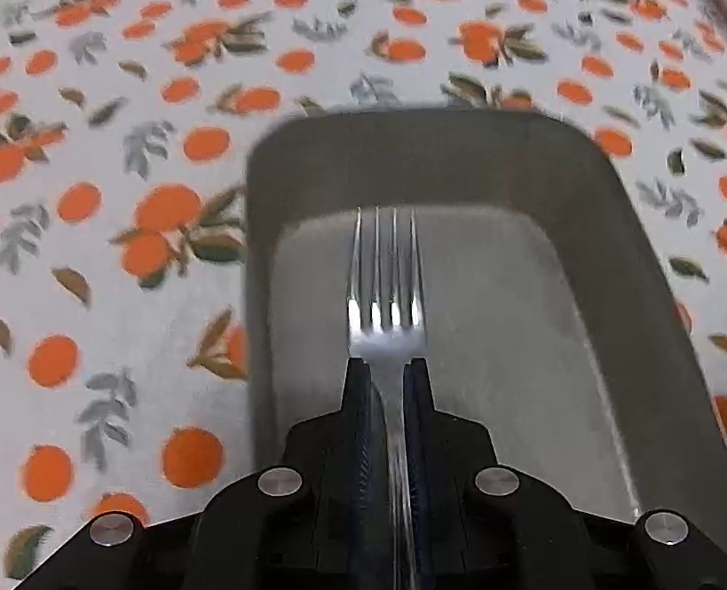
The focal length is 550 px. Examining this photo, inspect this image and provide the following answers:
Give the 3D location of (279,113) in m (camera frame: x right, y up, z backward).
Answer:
(-0.041, 0.086, -0.247)

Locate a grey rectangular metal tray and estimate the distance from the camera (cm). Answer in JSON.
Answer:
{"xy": [603, 205], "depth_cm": 17.6}

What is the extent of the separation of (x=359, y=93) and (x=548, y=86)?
10.7cm

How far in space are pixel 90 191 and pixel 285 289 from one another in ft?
0.341

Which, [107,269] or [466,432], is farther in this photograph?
[107,269]

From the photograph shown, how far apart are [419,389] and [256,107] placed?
0.611ft

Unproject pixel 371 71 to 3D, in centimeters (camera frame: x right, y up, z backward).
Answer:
(0.4, 11.6, -26.8)

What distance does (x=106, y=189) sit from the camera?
219mm

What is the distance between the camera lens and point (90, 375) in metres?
0.177

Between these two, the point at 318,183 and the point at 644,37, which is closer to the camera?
the point at 318,183

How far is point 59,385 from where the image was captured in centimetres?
17.3

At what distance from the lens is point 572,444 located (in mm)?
173

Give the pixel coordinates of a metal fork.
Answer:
(387,294)

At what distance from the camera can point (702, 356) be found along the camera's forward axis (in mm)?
193

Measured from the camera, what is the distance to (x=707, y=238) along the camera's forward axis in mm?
225

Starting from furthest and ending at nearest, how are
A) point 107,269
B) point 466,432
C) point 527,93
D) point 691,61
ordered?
point 691,61 → point 527,93 → point 107,269 → point 466,432

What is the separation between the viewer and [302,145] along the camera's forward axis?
177mm

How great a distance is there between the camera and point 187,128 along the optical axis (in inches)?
9.44

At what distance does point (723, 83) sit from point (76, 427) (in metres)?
0.418
